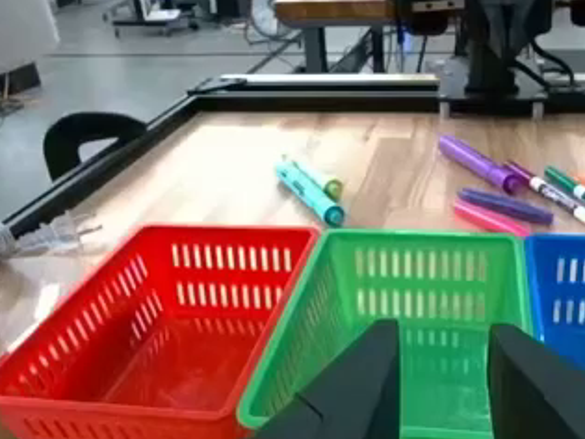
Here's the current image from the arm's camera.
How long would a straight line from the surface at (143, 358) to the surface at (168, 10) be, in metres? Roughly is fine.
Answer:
~4.18 metres
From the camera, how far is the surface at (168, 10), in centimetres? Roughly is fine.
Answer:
~422 centimetres
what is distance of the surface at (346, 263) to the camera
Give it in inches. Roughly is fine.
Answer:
~14 inches
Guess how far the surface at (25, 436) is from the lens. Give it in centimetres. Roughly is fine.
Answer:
~28 centimetres
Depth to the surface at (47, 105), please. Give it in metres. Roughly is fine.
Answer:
~3.29 metres
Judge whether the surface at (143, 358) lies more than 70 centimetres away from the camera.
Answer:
no
